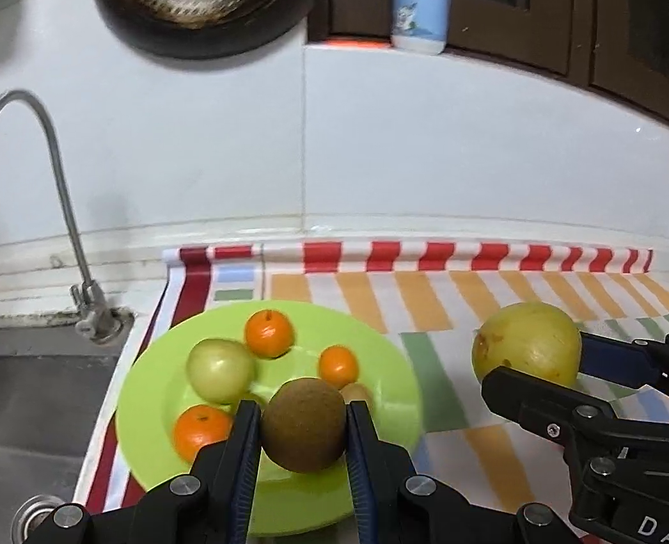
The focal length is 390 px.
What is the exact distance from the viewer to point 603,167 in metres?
0.445

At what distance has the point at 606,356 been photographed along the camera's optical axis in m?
0.144

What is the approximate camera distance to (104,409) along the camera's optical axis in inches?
10.18

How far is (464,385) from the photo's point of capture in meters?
0.306

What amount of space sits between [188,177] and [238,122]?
3.17 inches

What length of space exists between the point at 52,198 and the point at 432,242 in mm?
450

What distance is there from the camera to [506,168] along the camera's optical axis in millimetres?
434

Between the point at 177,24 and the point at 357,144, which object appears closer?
the point at 177,24

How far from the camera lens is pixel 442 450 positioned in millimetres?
250

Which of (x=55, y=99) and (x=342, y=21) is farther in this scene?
(x=342, y=21)

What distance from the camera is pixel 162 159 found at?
376mm

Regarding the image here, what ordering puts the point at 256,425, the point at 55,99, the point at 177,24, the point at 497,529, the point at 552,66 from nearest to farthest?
the point at 497,529, the point at 256,425, the point at 177,24, the point at 55,99, the point at 552,66

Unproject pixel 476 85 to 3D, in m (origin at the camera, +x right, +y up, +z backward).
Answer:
(0.157, 0.206, -0.378)

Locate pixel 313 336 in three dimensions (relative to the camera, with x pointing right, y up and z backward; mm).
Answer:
(-18, -55, -335)

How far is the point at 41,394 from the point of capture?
11.16 inches

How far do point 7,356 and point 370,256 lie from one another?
434 millimetres

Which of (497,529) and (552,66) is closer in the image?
(497,529)

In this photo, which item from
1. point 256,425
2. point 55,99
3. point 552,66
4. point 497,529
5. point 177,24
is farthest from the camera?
point 552,66

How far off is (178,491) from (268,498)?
0.532ft

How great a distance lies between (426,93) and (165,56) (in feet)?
0.872

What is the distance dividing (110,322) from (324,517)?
0.988 feet

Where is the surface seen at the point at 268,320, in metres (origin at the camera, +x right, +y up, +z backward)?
(-0.052, -0.038, -0.307)

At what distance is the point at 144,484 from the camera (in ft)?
0.619
